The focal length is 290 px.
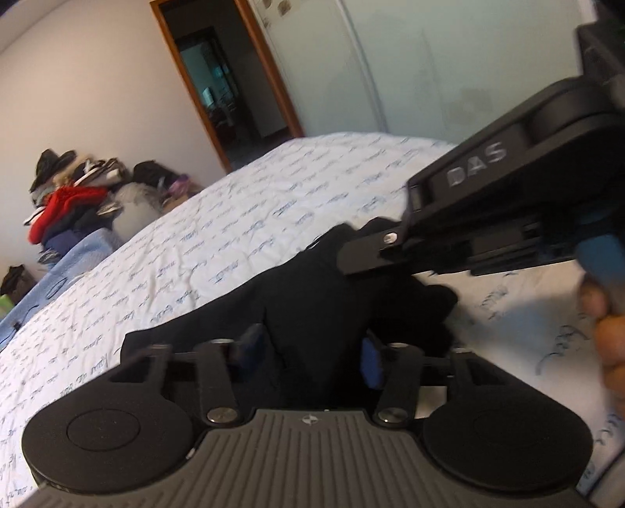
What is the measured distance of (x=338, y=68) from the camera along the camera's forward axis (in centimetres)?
94.2

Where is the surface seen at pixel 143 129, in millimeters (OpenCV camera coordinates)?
(-1395, -1113, 1983)

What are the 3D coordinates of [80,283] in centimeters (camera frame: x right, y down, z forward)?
(-57.9, 5.5, 57.2)

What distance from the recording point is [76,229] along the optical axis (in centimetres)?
142.9

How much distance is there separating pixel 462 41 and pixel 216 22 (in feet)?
12.885

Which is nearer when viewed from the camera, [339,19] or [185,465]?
[185,465]

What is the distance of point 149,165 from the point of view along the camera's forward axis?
80.15 inches

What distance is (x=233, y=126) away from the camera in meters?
3.667

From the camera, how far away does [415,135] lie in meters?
0.825

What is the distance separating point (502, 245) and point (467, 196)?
0.147 feet

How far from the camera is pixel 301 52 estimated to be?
1075 millimetres

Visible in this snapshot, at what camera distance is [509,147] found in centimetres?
7.2

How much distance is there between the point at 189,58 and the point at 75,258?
349.0cm

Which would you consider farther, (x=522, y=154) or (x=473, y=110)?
(x=473, y=110)

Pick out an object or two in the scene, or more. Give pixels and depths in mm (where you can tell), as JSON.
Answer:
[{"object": "white bed sheet", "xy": [242, 231], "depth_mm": 416}, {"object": "folded black pants", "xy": [324, 297]}, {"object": "open doorway", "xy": [227, 86], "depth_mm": 3429}]

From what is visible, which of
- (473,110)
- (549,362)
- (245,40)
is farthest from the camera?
(245,40)

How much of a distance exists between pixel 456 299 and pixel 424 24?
73.3 cm

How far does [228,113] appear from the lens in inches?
142.38
